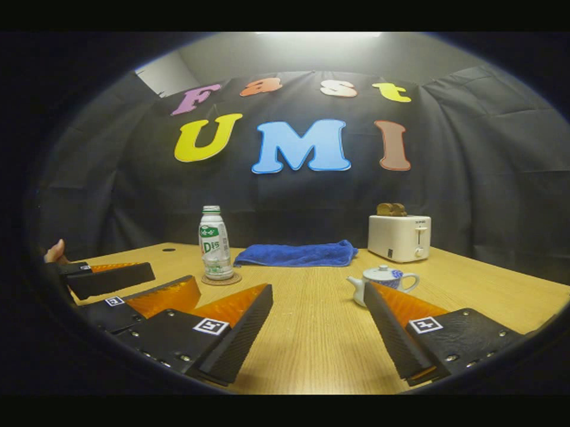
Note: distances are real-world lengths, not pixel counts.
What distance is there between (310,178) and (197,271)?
1.652 ft

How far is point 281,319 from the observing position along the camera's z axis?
8.32 inches

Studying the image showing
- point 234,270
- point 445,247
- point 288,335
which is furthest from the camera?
point 445,247

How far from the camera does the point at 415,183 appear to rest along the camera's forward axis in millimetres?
585

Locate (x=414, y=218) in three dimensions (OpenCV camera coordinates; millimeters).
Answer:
(357, 8, 402)

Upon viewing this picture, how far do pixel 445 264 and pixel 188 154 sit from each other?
1.075 m

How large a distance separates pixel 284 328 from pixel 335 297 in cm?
12.5

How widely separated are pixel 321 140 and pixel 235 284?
0.612 metres

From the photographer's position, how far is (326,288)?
312 mm

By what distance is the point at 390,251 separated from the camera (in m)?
0.434

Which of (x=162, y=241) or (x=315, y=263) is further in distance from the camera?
(x=162, y=241)

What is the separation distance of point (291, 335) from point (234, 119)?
84.2 cm

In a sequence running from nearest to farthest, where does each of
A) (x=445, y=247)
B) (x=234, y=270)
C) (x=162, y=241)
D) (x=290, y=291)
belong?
(x=290, y=291), (x=234, y=270), (x=445, y=247), (x=162, y=241)

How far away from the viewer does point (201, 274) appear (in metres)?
0.384

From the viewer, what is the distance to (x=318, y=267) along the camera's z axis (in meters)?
0.446

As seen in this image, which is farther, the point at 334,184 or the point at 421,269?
the point at 334,184

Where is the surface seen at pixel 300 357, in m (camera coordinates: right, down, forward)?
(0.009, 0.172, 0.126)

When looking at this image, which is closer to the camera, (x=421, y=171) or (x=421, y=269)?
(x=421, y=269)

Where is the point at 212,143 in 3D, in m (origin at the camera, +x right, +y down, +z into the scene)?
(-0.315, -0.341, 0.659)

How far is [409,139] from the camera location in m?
0.576

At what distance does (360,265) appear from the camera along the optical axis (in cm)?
43.2

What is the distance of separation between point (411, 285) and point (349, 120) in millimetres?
705

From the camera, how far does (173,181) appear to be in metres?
0.701
